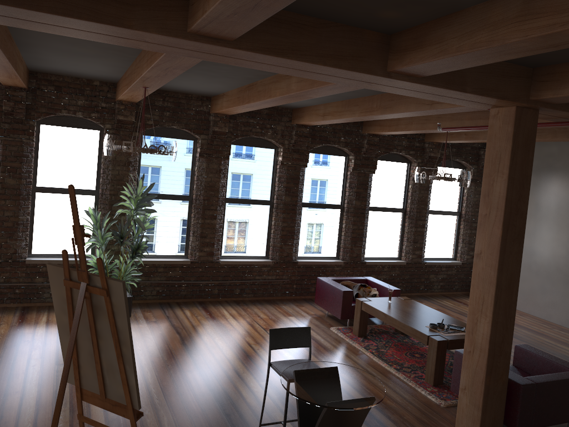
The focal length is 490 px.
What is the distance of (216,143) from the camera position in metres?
8.07

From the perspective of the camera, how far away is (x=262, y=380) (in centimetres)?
545

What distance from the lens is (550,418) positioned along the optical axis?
4648 millimetres

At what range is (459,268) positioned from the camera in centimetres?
1051

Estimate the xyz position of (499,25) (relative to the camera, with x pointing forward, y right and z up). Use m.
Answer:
(2.65, 1.16, 0.89)

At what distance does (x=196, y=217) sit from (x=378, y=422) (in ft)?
14.9

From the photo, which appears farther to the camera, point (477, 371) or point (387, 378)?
point (387, 378)

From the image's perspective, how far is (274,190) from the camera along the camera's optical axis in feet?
28.9

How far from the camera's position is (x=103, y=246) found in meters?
6.92

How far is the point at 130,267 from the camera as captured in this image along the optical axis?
25.5ft

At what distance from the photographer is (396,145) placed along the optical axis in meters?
9.57

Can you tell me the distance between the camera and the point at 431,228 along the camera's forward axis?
10.3 meters

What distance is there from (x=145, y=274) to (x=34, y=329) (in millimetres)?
1893

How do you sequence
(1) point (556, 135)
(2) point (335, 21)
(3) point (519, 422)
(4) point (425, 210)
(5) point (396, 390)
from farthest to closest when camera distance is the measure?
(4) point (425, 210)
(1) point (556, 135)
(5) point (396, 390)
(3) point (519, 422)
(2) point (335, 21)

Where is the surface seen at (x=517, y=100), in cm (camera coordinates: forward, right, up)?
(413, 196, 76)

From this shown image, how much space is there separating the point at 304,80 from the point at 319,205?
15.1ft

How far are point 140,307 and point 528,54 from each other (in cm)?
658

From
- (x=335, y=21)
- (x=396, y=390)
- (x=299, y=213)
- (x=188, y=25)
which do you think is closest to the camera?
(x=188, y=25)

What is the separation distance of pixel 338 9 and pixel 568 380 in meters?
4.11

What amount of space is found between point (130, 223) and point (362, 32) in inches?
189

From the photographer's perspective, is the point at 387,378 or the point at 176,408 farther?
the point at 387,378

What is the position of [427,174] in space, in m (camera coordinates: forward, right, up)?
(7.18, 2.09, 0.24)

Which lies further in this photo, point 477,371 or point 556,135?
point 556,135
